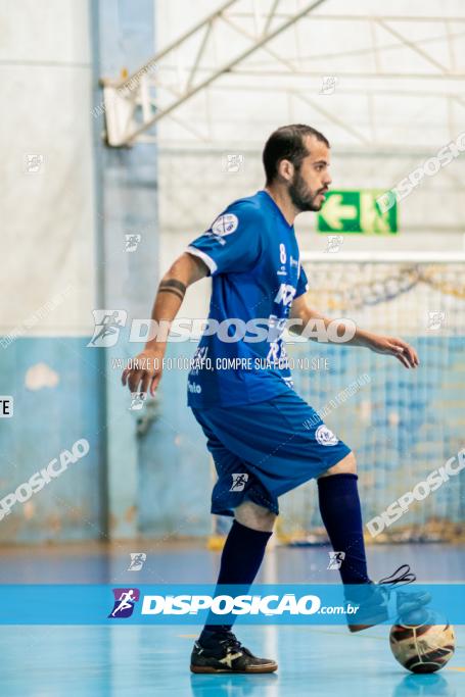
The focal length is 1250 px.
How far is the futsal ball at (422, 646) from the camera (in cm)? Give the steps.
Opposite edges: (389, 645), (455, 645)
Actual size ≈ 20.0 cm
Apparent size = 455 - 389 = 66 px
Distance = focal length × actual size / apparent size = 1250 × 20.0 / 66 = 378.8 cm
